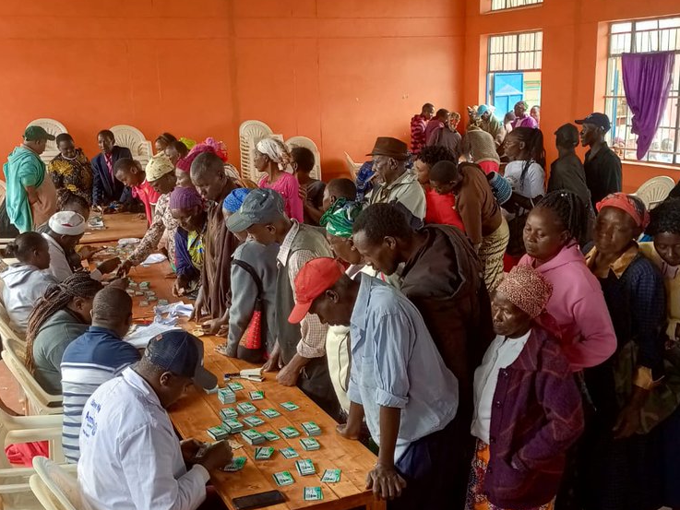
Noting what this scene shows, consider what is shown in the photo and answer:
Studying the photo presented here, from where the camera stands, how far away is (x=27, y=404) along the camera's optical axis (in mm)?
5122

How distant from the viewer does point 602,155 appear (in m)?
7.03

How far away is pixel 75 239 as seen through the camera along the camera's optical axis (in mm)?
5133

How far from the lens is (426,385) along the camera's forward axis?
2847 millimetres

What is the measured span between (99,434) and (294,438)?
0.83 meters

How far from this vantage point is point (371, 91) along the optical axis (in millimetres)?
14155

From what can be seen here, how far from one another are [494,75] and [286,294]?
11.4m

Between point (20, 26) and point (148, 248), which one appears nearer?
point (148, 248)

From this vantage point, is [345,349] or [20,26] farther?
[20,26]

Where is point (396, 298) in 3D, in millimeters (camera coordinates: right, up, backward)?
(195, -151, -2748)

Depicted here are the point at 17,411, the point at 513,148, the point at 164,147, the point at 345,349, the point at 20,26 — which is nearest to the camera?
the point at 345,349

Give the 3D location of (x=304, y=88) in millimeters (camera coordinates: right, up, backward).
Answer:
(-613, 2841, -13688)

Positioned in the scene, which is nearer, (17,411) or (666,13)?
(17,411)

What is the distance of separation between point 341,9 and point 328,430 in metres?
11.6

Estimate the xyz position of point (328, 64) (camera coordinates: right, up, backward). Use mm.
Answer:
(-189, 3265, -13765)

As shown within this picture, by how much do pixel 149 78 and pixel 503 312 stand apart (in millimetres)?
11003

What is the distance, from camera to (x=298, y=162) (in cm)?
689

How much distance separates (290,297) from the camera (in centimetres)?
370

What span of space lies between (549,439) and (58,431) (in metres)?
2.25

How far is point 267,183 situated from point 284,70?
806 centimetres

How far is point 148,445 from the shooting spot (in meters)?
2.55

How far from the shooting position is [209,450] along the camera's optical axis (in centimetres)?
283

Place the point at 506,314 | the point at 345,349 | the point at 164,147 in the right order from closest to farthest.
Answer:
the point at 506,314
the point at 345,349
the point at 164,147
